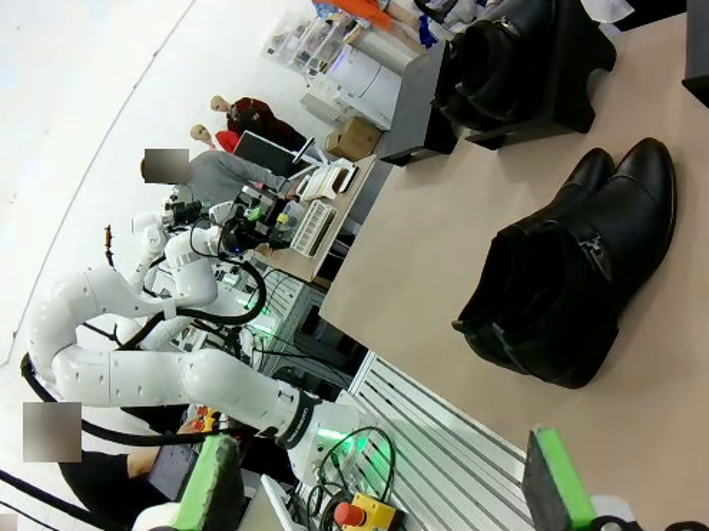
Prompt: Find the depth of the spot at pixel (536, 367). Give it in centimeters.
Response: 43.3 cm.

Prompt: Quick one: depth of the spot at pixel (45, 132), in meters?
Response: 4.533 m.

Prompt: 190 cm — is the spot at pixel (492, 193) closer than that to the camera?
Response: Yes.

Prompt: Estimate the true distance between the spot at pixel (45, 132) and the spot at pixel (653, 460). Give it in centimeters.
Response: 560.5 cm.

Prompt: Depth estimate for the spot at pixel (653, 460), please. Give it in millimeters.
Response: 337 mm.

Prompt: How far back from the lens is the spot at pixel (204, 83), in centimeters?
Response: 497.2 cm.

